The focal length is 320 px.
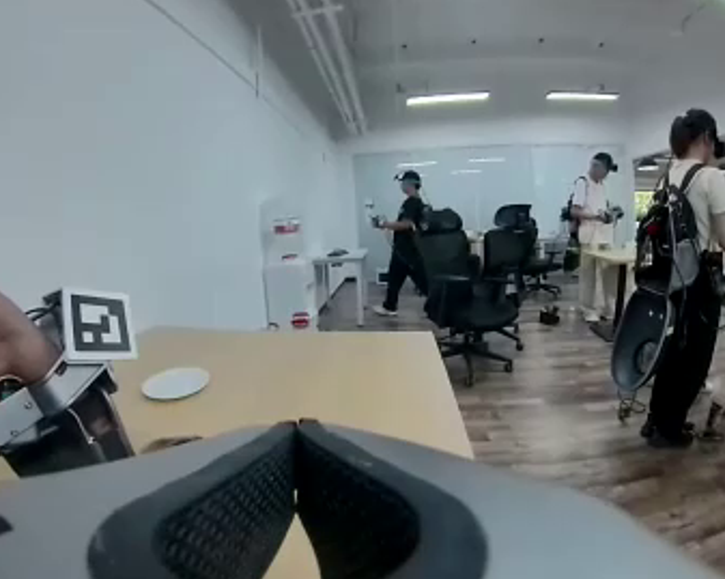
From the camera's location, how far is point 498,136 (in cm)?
464.7

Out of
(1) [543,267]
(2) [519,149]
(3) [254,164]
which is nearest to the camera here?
(3) [254,164]

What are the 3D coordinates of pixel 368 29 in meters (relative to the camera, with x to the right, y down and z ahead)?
(0.191, -3.164, 3.296)

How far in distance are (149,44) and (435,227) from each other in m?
2.005

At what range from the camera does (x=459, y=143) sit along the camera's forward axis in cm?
469.2

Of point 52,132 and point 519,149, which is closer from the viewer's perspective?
point 52,132

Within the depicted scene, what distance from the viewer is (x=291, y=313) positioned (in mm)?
2135

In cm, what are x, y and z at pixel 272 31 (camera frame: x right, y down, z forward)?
(-67.2, -211.6, 211.3)

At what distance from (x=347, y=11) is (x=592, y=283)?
12.404ft

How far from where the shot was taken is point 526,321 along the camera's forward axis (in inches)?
123.20

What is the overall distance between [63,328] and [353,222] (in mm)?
4923

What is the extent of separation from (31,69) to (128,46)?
1.442ft

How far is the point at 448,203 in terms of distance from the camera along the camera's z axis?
15.953 feet

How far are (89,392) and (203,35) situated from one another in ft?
5.865

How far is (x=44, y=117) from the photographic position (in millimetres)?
530

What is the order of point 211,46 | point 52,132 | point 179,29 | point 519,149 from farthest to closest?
point 519,149 > point 211,46 > point 179,29 > point 52,132

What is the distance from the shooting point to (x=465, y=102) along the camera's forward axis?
14.921 ft

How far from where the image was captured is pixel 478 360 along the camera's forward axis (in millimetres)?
2388

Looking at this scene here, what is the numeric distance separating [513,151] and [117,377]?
5531mm

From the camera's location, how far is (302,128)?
9.696ft

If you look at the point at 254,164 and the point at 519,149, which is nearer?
the point at 254,164

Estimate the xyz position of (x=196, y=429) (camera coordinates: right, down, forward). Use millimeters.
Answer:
(-275, 248, 494)

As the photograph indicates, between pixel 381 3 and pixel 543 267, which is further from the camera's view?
pixel 543 267
